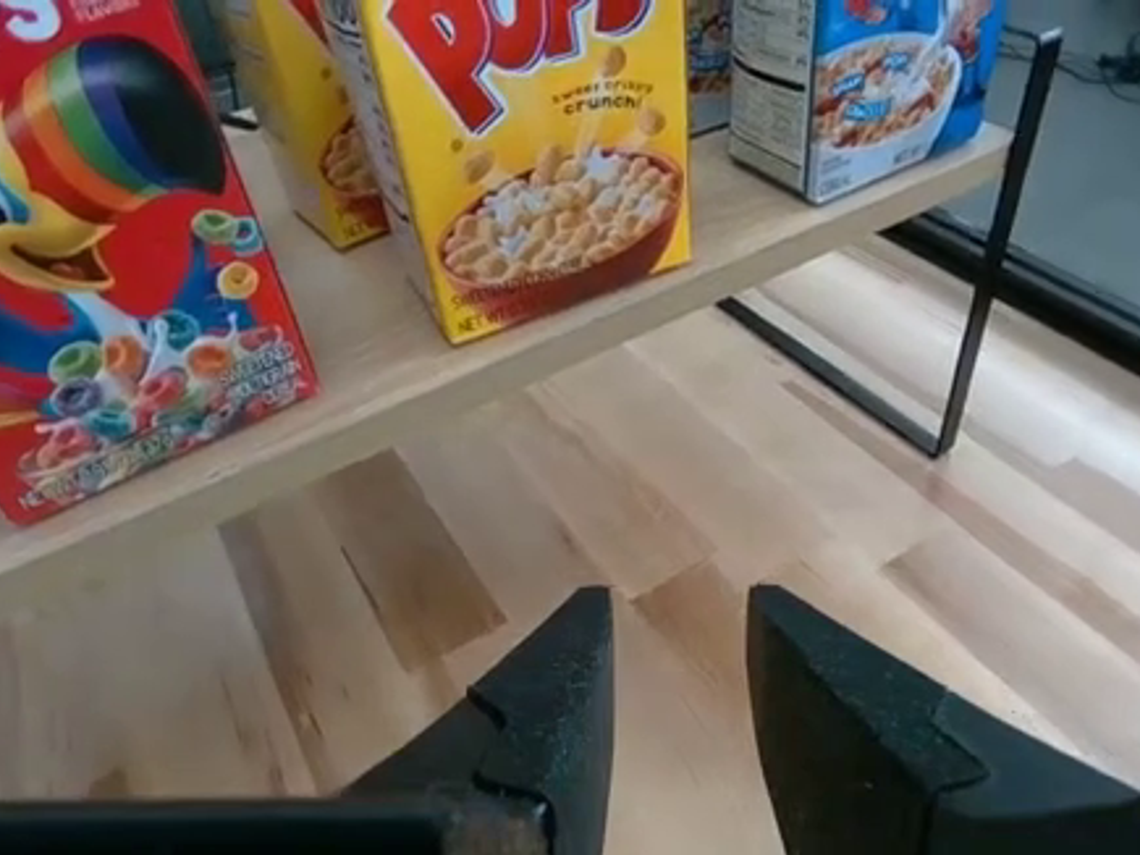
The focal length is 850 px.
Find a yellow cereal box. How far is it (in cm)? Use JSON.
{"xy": [520, 103], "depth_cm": 18.9}
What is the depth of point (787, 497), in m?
0.377
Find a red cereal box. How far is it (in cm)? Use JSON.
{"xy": [6, 226], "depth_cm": 15.2}
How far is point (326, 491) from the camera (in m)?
0.399
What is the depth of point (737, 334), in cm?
46.6
